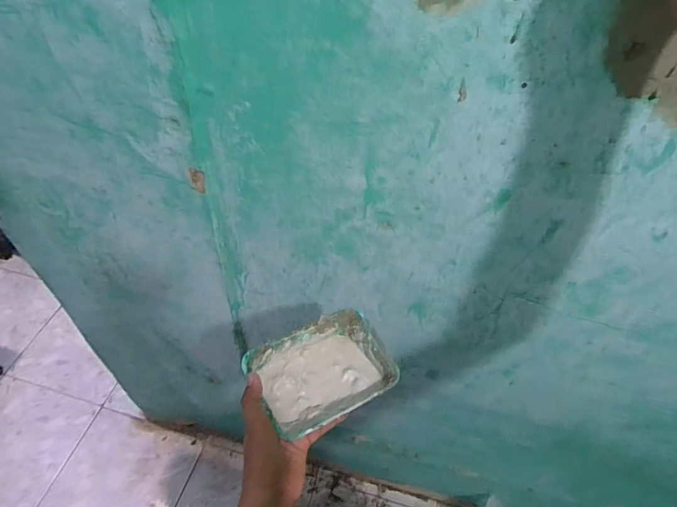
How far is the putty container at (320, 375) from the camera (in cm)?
53.5
